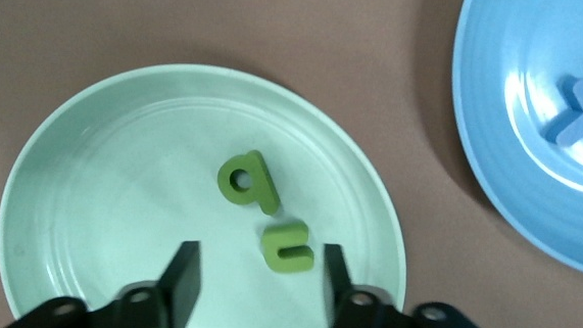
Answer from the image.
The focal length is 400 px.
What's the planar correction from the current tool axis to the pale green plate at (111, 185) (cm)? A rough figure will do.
left by 8 cm, then up by 3 cm
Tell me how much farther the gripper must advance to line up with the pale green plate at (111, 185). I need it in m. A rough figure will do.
0.04 m
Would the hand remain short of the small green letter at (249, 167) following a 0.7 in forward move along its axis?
yes
